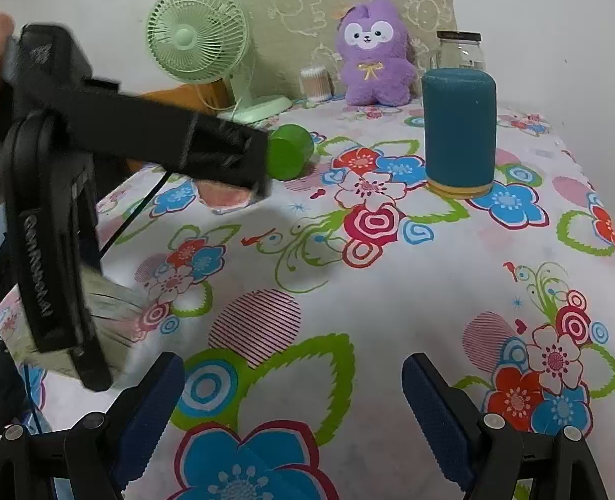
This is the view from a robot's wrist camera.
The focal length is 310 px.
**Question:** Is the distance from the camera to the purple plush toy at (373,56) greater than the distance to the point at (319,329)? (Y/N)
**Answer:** Y.

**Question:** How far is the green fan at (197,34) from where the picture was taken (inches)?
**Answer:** About 16.6 inches.

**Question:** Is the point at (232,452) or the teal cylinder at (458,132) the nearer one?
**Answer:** The point at (232,452).

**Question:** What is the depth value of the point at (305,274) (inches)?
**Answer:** About 8.3 inches.

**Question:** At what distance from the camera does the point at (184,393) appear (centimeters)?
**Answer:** About 15.3 centimeters.

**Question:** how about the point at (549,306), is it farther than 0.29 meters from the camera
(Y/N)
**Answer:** N.

